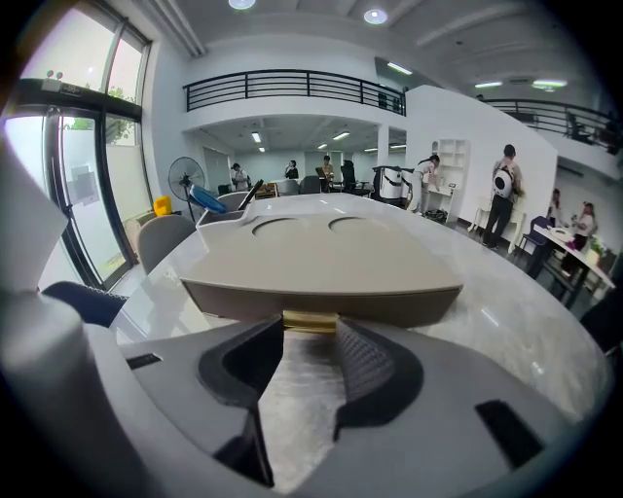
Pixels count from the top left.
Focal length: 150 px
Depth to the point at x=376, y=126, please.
~3.48 metres
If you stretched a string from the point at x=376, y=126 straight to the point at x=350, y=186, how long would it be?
~2.48 metres
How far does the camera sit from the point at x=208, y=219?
~0.23 metres
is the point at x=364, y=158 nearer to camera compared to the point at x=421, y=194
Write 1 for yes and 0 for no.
0
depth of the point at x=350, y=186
~3.16 metres
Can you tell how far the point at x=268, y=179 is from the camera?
~5.94 metres
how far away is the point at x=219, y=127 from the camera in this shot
~3.05 metres
